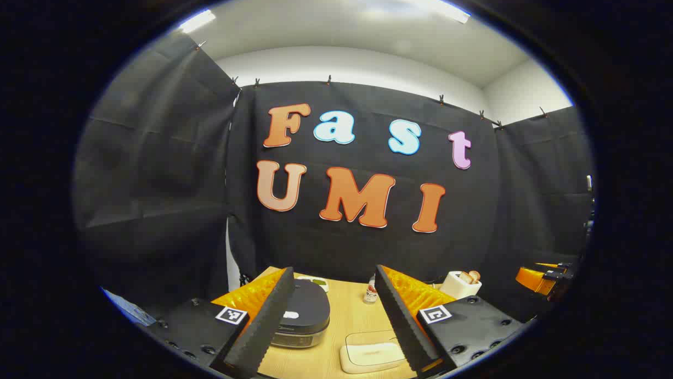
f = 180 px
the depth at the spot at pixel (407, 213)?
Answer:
I'd say 849 mm.
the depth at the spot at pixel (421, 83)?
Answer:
I'd say 825 mm.
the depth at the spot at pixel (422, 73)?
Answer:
I'd say 802 mm.
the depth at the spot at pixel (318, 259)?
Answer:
I'd say 909 mm.
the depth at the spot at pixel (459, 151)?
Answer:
I'd say 795 mm.
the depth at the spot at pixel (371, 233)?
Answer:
I'd say 881 mm.
